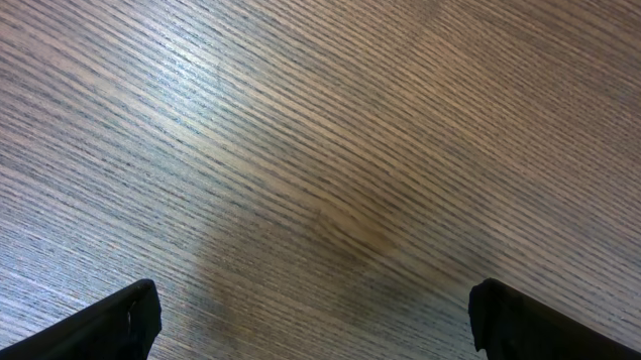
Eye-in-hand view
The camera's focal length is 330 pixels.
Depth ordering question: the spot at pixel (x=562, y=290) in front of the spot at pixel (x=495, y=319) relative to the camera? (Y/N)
N
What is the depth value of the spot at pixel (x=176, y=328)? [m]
0.118 m
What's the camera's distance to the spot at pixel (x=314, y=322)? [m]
0.122 m
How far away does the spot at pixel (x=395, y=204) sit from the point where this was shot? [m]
0.124 m
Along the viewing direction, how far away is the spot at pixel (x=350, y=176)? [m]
0.123 m
